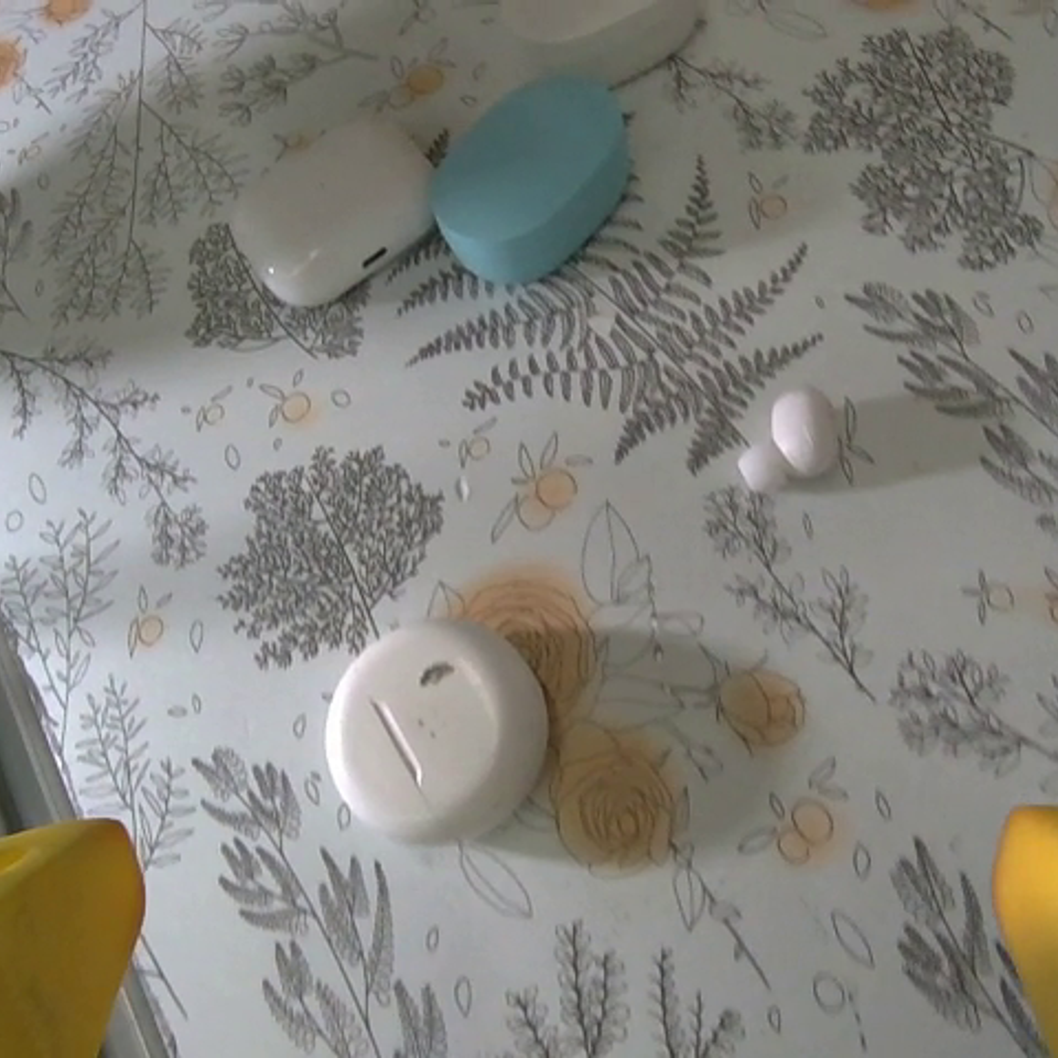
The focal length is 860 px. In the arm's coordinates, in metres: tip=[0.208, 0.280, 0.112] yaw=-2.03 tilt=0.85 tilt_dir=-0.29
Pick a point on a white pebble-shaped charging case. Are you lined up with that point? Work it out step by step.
White pebble-shaped charging case: at (435, 726)
Going straight down, the gripper lands at: (653, 872)
Error right in the image ≈ -0.042 m
Error up in the image ≈ 0.029 m
Image right, in the arm's axes = (cos(yaw), sin(yaw)) = (cos(-2.03), sin(-2.03)) = (-0.443, -0.896)
Image up, in the arm's axes = (-sin(yaw), cos(yaw)) = (0.896, -0.443)
Move = error right × image right + error up × image up = -0.042 × (-0.443, -0.896) + 0.029 × (0.896, -0.443) = (0.045, 0.025) m
New position = tip + move = (0.208, 0.280) + (0.045, 0.025) = (0.253, 0.305) m
Distance to move = √(0.045² + 0.025²) = 0.051 m
Lined up (within 0.02 m)? 0.051 ≥ 0.02, so no
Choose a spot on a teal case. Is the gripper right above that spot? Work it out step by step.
Teal case: at (534, 177)
Going straight down, the gripper lands at: (653, 872)
Error right in the image ≈ -0.018 m
Error up in the image ≈ 0.168 m
Image right, in the arm's axes = (cos(yaw), sin(yaw)) = (cos(-2.03), sin(-2.03)) = (-0.443, -0.896)
Image up, in the arm's axes = (-sin(yaw), cos(yaw)) = (0.896, -0.443)
Move = error right × image right + error up × image up = -0.018 × (-0.443, -0.896) + 0.168 × (0.896, -0.443) = (0.159, -0.058) m
New position = tip + move = (0.208, 0.280) + (0.159, -0.058) = (0.367, 0.222) m
Distance to move = √(0.159² + (-0.058)²) = 0.169 m
Lined up (within 0.02 m)? 0.169 ≥ 0.02, so no
